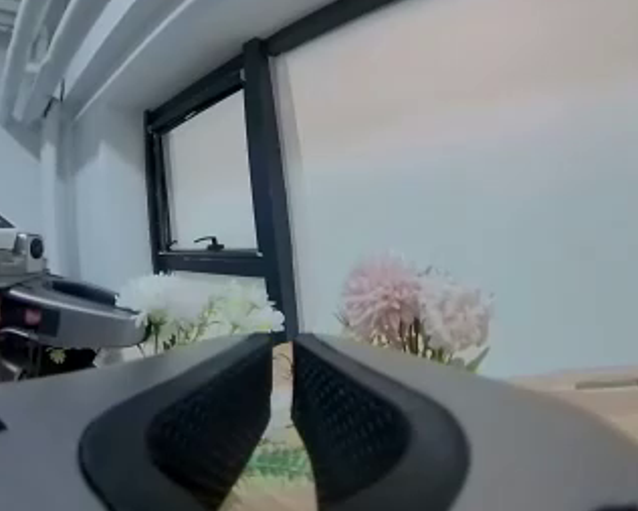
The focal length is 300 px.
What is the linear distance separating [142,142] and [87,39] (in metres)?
0.676

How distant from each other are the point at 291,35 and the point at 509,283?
111.9cm

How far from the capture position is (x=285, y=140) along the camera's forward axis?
1.108 m

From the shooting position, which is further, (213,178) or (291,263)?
(213,178)

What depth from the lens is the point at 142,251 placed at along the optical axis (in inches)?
64.40

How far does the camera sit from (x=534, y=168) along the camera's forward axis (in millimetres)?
717

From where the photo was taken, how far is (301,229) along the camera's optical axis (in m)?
1.154

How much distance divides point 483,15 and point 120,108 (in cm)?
183.4

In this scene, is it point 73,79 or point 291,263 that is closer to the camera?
point 291,263

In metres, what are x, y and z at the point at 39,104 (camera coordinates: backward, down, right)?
(-1.359, -0.934, -1.867)

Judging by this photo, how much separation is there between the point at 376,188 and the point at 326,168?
204mm

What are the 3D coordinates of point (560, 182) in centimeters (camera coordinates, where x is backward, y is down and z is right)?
(-69.0, -15.8, 63.5)

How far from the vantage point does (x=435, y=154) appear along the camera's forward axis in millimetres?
849

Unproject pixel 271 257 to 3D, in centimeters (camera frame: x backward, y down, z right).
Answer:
(-113.0, 1.0, -17.5)

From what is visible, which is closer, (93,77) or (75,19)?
(75,19)

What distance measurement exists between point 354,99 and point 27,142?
2515 millimetres

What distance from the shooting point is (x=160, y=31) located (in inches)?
36.05

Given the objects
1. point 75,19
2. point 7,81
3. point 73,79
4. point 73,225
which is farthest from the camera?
point 73,225

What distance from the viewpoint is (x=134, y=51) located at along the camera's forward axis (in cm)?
105.6

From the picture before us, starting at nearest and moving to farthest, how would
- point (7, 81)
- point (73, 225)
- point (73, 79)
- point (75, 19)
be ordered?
point (75, 19) < point (7, 81) < point (73, 79) < point (73, 225)

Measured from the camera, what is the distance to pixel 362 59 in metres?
0.891

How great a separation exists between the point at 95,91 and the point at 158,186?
31.24 inches

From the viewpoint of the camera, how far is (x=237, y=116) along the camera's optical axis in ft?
3.936
